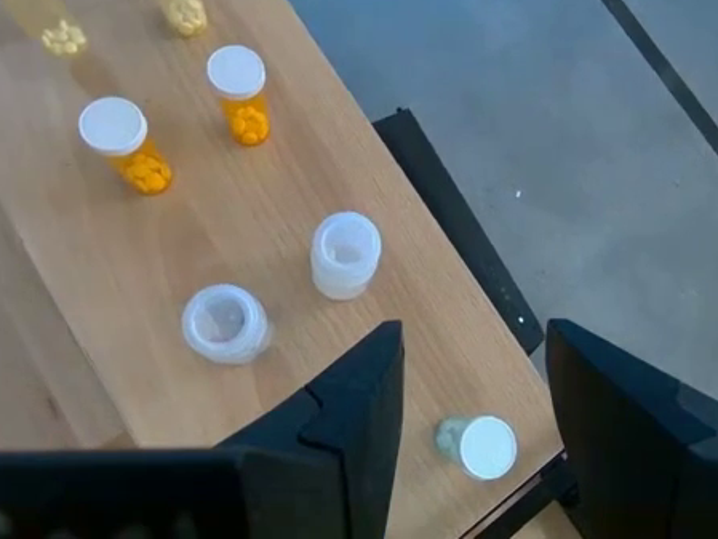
distance camera to the white cap at 226,328:
9 inches
